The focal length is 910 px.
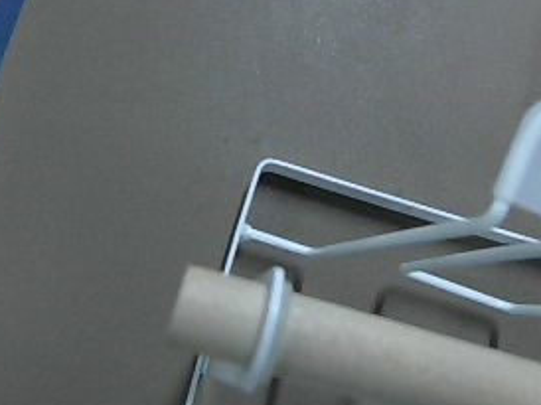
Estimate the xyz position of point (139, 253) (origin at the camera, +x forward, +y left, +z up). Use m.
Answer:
(0.319, 0.045, -0.018)

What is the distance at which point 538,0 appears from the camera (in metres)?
0.353

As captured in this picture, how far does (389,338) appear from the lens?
14.9cm

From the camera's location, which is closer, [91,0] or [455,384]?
[455,384]

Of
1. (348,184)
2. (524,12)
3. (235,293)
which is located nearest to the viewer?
(235,293)

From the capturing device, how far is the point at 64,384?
309 mm

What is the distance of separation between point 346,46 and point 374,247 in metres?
0.077

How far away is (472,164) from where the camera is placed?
0.338 meters

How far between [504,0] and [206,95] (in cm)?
12.4

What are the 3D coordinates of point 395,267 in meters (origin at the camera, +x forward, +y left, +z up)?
(0.326, -0.045, -0.023)

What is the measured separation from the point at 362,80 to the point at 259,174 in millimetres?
54

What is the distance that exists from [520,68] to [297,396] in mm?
149

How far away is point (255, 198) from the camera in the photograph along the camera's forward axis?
0.327 metres

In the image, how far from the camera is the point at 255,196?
1.072ft

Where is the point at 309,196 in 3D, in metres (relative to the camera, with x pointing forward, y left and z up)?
(0.328, -0.014, 0.002)

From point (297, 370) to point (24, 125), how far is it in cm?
20.5

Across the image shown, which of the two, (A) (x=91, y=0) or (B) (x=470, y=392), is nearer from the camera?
(B) (x=470, y=392)

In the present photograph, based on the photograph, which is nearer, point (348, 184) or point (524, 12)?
point (348, 184)

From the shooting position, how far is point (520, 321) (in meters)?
0.328

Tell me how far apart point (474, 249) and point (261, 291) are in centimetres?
19.7

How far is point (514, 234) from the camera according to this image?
0.330 meters

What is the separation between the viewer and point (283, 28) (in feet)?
1.115

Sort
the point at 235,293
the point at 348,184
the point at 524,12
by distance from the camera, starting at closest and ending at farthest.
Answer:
the point at 235,293 < the point at 348,184 < the point at 524,12
